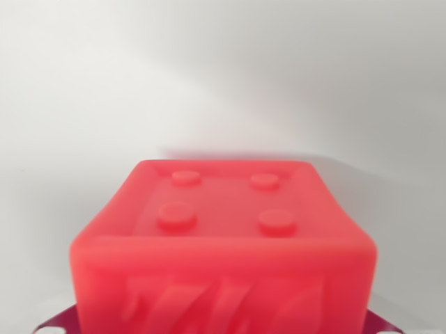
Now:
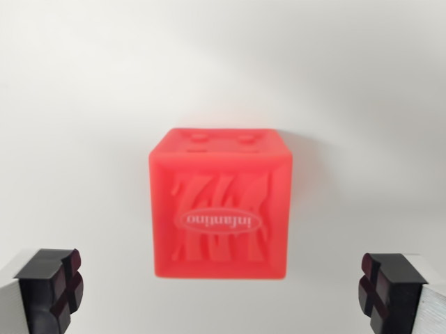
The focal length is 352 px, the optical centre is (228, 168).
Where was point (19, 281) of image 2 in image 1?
out of view
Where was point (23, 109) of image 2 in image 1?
out of view
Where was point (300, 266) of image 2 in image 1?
out of view
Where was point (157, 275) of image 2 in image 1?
out of view
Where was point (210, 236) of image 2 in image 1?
out of view
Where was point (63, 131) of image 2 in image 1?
out of view
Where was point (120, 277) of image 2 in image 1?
out of view
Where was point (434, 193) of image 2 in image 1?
out of view
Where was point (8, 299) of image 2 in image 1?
out of view
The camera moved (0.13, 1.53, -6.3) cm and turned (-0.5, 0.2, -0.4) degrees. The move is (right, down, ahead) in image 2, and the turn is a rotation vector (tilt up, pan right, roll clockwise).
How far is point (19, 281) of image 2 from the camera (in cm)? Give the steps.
In image 1: out of view, so can't triangulate
Estimated depth ≈ 8.8 cm
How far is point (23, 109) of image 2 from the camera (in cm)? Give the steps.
In image 1: out of view, so can't triangulate
Estimated depth ≈ 17.4 cm
